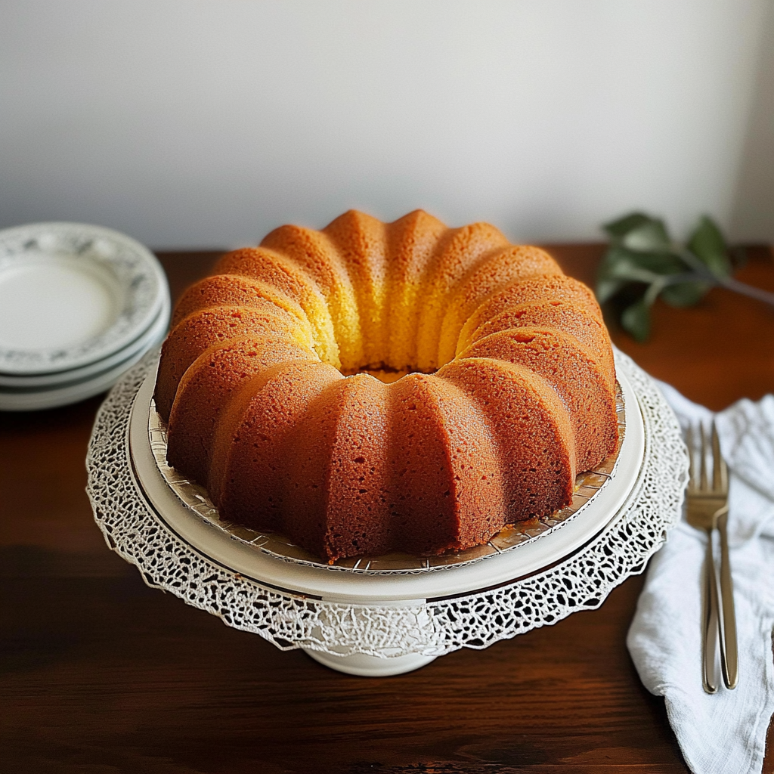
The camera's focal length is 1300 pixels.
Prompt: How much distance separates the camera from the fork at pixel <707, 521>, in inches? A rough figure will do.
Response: 31

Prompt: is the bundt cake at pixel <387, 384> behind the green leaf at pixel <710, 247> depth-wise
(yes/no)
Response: No

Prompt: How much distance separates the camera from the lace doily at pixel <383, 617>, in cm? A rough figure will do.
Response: 66

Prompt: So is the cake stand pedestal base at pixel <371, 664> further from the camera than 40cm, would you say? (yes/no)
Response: Yes

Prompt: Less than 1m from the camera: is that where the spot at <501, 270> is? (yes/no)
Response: Yes

